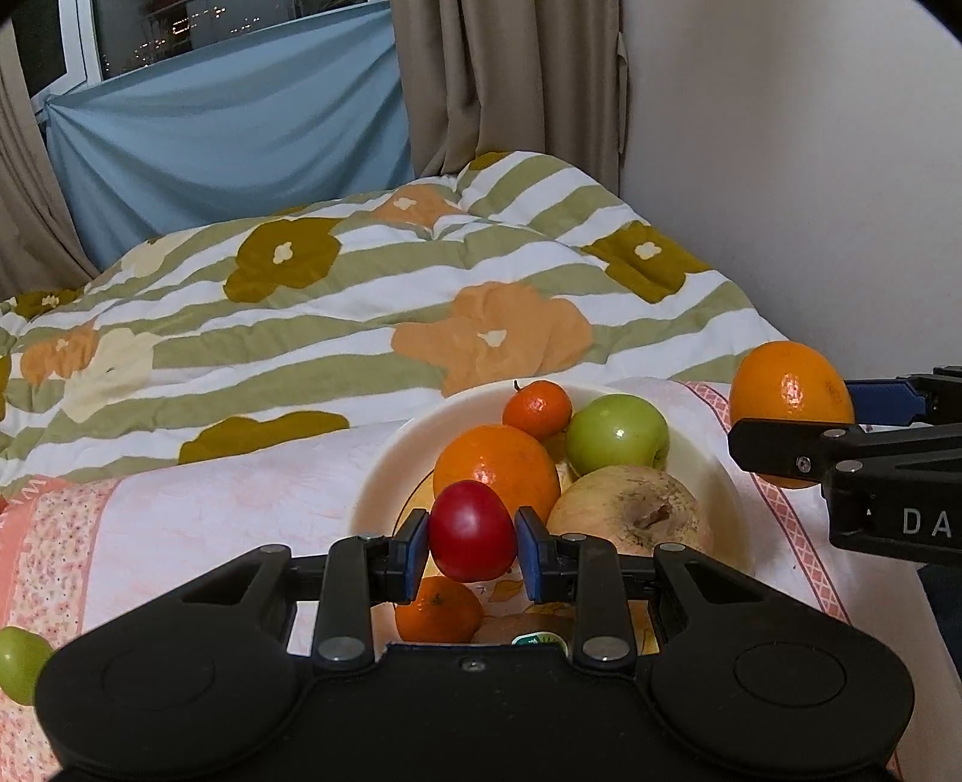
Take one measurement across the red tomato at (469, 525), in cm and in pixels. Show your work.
True size ≈ 3.4 cm
Edge pixels: (464, 480), (477, 581)
Size in pixels = √((477 - 464)² + (581 - 480)²) = 102 px
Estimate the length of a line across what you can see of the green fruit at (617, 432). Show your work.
True size ≈ 5.3 cm
Edge pixels: (566, 437), (668, 429)
Size in pixels = √((668 - 566)² + (437 - 429)²) = 102 px
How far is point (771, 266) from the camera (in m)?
0.775
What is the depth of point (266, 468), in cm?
27.3
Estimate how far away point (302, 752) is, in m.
0.040
